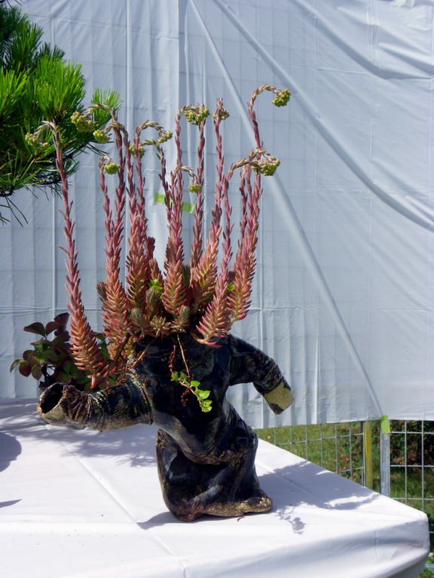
the dark ceramic pot width estimate	26.7 centimetres
the red-tinged stem @ (75, 305) length estimate	30.7 centimetres
the succulent plant @ (181, 276) end-to-end length	35.5 centimetres
measured depth of the succulent plant @ (181, 276)	111.2 centimetres
true distance the dark ceramic pot @ (183, 424) to the red-tinged stem @ (75, 305)	20.7 centimetres
